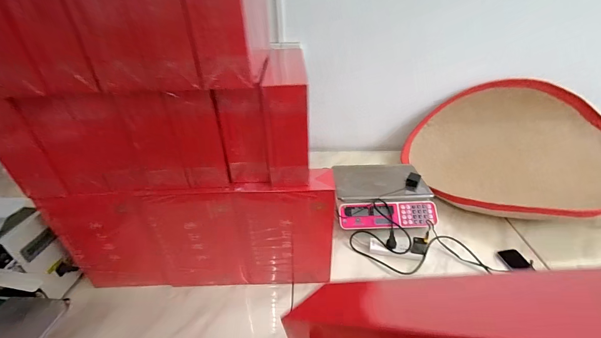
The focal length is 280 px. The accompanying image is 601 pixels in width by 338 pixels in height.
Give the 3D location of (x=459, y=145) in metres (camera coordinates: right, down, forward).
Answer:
(0.765, -0.112, 1.342)

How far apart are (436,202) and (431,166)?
1.074 ft

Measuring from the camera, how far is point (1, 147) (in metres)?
0.584

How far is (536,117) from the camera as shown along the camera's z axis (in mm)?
1318

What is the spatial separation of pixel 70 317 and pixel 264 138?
653 mm

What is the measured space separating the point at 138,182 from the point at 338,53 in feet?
6.170

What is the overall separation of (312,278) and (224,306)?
26.5cm

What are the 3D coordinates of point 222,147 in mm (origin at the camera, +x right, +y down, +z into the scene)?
(-176, -47, 625)

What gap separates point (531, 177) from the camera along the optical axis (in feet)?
4.208

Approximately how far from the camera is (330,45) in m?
2.162

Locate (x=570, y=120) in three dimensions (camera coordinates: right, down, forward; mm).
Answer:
(1236, -224, 1275)

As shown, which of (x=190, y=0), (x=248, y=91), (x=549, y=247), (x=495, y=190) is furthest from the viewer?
(x=495, y=190)

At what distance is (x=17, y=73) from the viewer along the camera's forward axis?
48.7 centimetres

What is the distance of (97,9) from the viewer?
453 millimetres

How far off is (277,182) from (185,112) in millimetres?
246

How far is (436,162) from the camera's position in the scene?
133.5cm

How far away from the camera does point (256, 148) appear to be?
623 millimetres

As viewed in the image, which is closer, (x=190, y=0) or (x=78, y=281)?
(x=190, y=0)

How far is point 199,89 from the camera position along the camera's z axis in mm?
515

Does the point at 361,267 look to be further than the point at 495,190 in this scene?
No

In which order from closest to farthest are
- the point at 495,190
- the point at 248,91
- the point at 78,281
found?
the point at 248,91 → the point at 78,281 → the point at 495,190

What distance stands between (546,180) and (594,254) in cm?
43.3

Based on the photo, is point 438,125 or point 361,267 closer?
point 361,267
